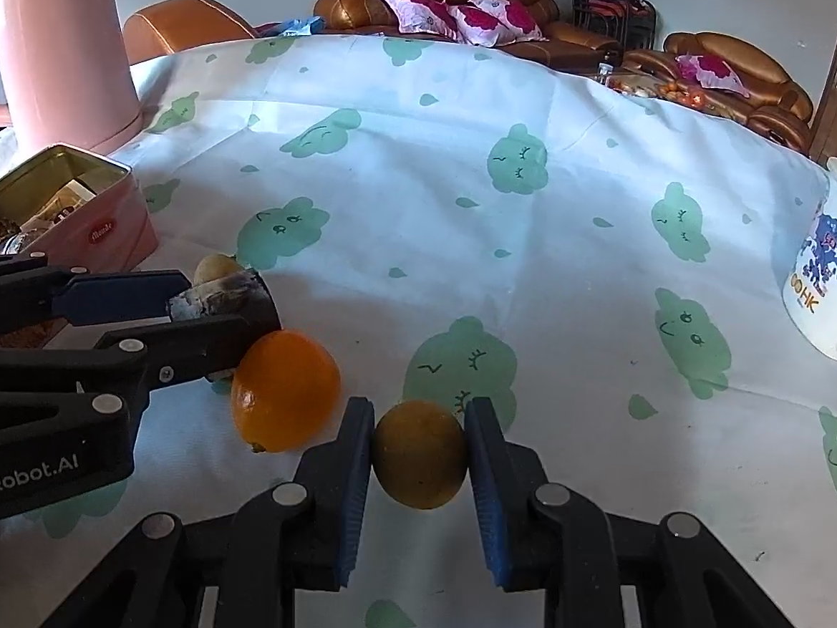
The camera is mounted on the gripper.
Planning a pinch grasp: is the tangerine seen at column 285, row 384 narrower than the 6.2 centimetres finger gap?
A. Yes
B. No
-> A
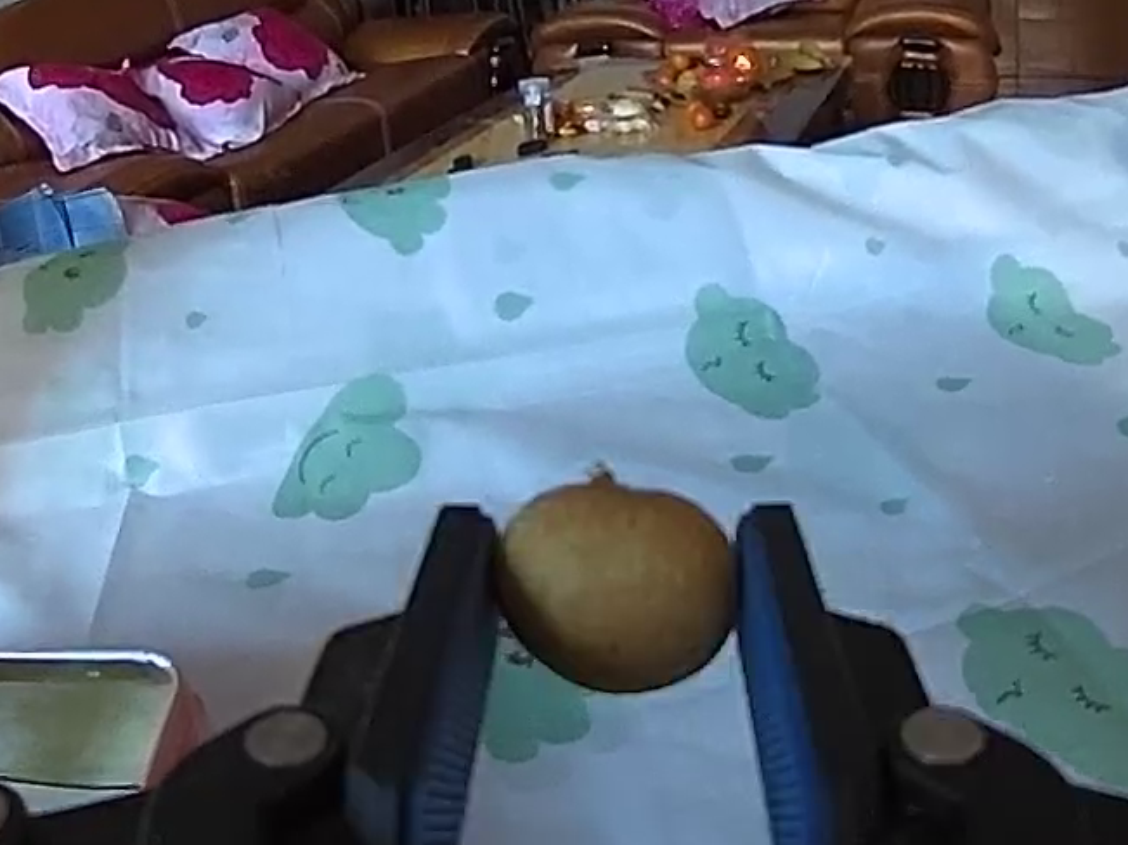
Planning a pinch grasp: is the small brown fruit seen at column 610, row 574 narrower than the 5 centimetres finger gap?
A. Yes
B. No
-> A
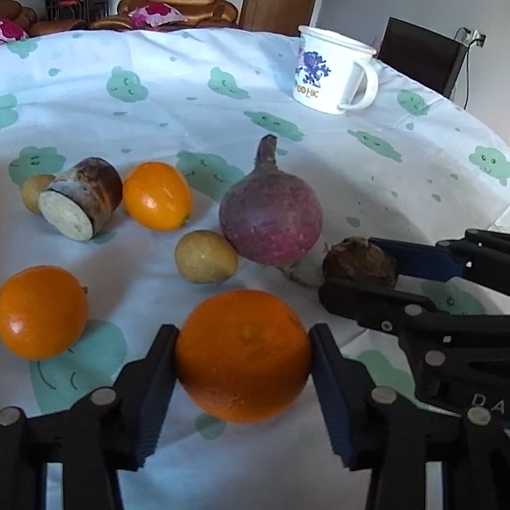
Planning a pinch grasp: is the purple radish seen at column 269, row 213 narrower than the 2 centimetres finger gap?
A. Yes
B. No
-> B
